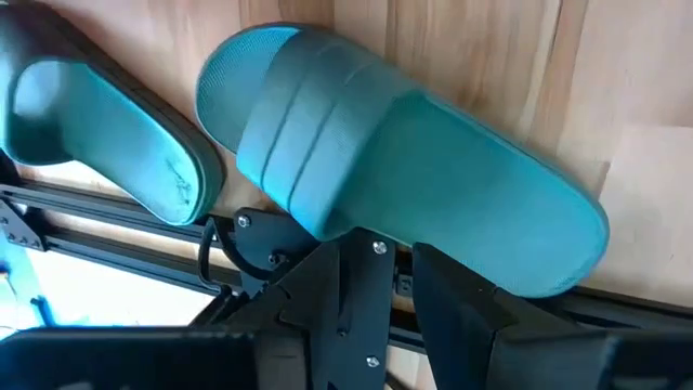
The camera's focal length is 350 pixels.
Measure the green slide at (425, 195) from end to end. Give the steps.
True span ≈ 25.9 cm
Opposite edges: (208, 59), (569, 286)
Span in pixels = sqrt((569 - 208)^2 + (286 - 59)^2) = 426 px
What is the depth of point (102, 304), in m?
0.42
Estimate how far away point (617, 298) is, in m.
0.22
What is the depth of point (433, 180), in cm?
21.5
